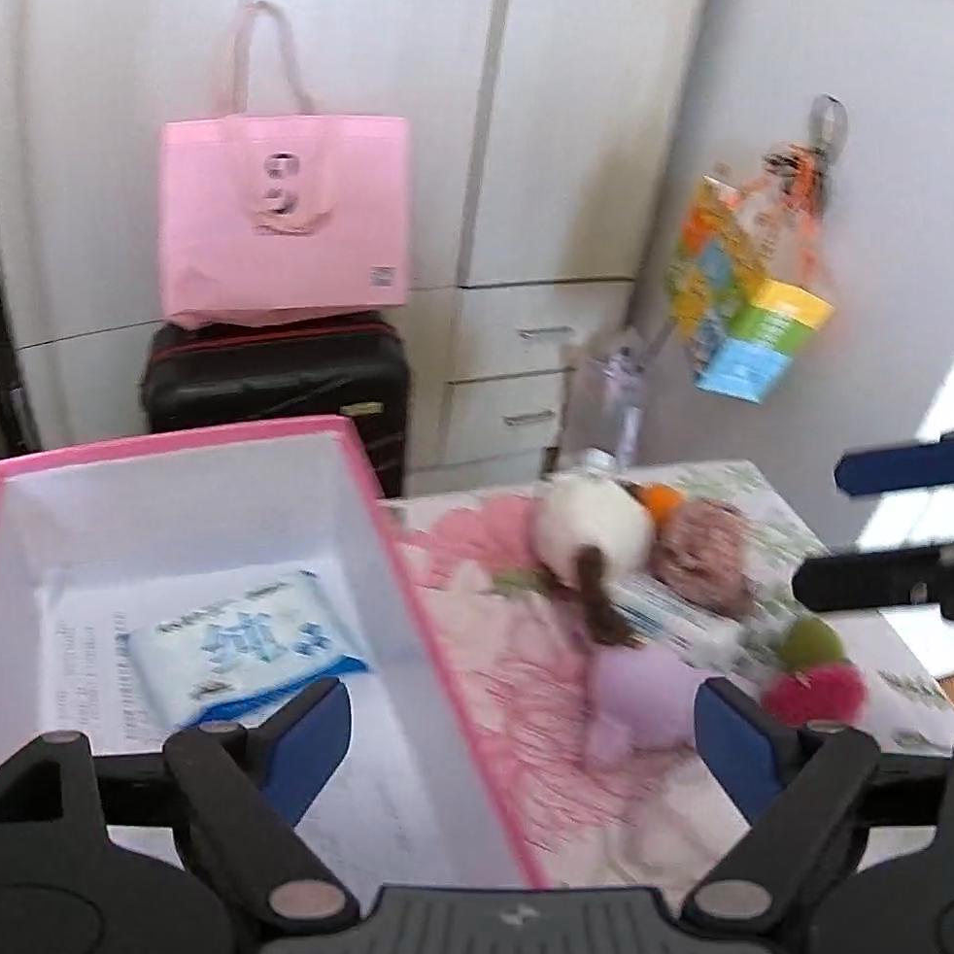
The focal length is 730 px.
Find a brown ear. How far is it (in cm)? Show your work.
Pixel: (606, 629)
Endpoints: (579, 550), (617, 646)
Apparent size = sqrt((617 - 579)^2 + (646 - 550)^2) = 103 px
Actual size ≈ 6.2 cm
Depth = focal length * actual size / apparent size = 730 * 6.2 / 103 = 43.9 cm
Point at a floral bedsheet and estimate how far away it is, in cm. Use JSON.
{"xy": [655, 822], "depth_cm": 36.0}
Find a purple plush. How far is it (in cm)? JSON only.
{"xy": [639, 691], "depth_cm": 38.2}
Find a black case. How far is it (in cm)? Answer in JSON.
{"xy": [218, 375], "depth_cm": 83.1}
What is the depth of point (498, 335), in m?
1.229
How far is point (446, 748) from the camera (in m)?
0.293
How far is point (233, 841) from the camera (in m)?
0.068
